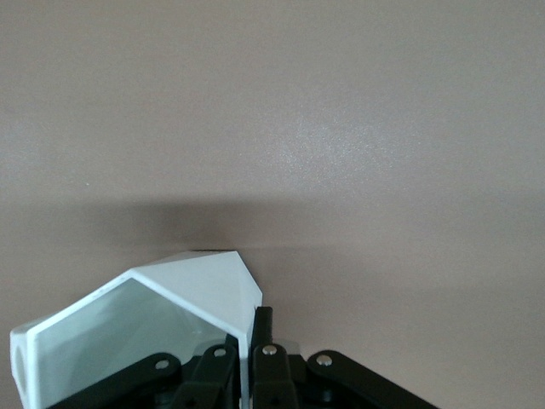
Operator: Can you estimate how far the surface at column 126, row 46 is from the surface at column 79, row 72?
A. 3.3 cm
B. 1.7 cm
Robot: A. 3.3 cm
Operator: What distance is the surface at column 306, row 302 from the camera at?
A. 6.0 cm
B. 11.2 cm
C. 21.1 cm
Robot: C. 21.1 cm
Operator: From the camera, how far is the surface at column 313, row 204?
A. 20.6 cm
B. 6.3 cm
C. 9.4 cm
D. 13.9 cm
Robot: A. 20.6 cm
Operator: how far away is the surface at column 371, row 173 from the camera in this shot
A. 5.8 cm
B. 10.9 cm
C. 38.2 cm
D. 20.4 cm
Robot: D. 20.4 cm
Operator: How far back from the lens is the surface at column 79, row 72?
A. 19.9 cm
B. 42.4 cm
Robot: A. 19.9 cm
